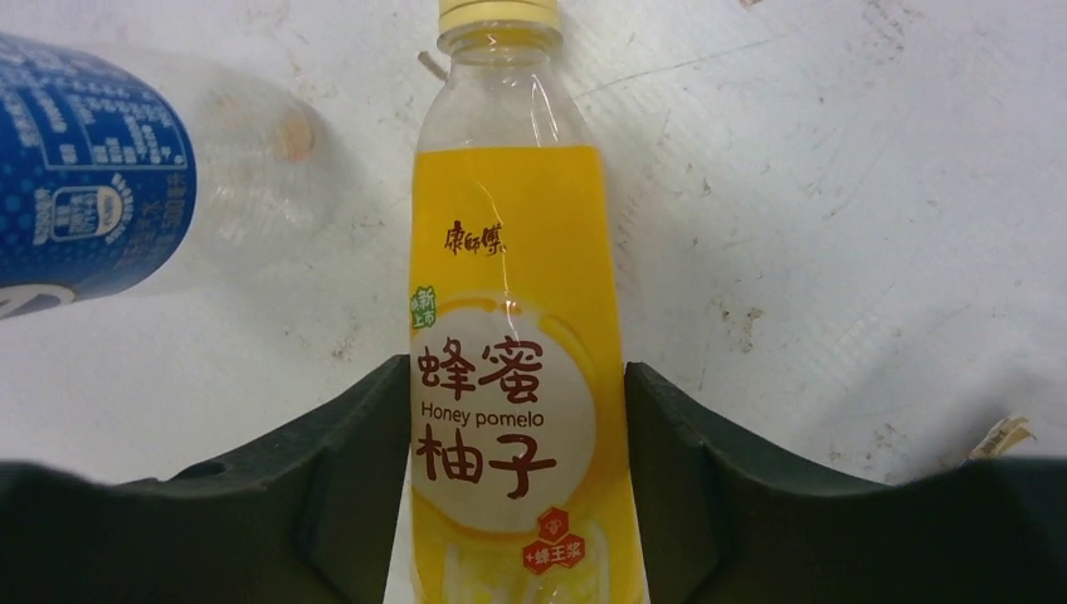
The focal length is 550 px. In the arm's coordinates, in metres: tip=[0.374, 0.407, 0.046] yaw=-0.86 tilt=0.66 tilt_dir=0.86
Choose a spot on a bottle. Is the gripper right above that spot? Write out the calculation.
Bottle: at (524, 519)
Going straight down, the gripper lands at: (518, 368)
Error right in the image ≈ 0.005 m
Error up in the image ≈ -0.023 m
Image right, in the arm's axes = (cos(yaw), sin(yaw)) = (cos(-0.86), sin(-0.86)) = (0.652, -0.758)
Image up, in the arm's axes = (-sin(yaw), cos(yaw)) = (0.758, 0.652)
Move = error right * image right + error up * image up = 0.005 * (0.652, -0.758) + (-0.023) * (0.758, 0.652) = (-0.014, -0.019) m
Target = tip + move = (0.374, 0.407) + (-0.014, -0.019) = (0.360, 0.388) m
Length of the move = sqrt((-0.014)^2 + (-0.019)^2) = 0.024 m
Lined up (within 0.02 m)? 0.024 >= 0.02, so no
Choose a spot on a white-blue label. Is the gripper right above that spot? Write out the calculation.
White-blue label: at (98, 170)
Going straight down, the gripper lands at: (518, 368)
Error right in the image ≈ -0.064 m
Error up in the image ≈ 0.053 m
Image right, in the arm's axes = (cos(yaw), sin(yaw)) = (cos(-0.86), sin(-0.86)) = (0.652, -0.758)
Image up, in the arm's axes = (-sin(yaw), cos(yaw)) = (0.758, 0.652)
Move = error right * image right + error up * image up = -0.064 * (0.652, -0.758) + 0.053 * (0.758, 0.652) = (-0.002, 0.083) m
Target = tip + move = (0.374, 0.407) + (-0.002, 0.083) = (0.372, 0.490) m
Length of the move = sqrt((-0.002)^2 + 0.083^2) = 0.083 m
Lined up (within 0.02 m)? 0.083 >= 0.02, so no
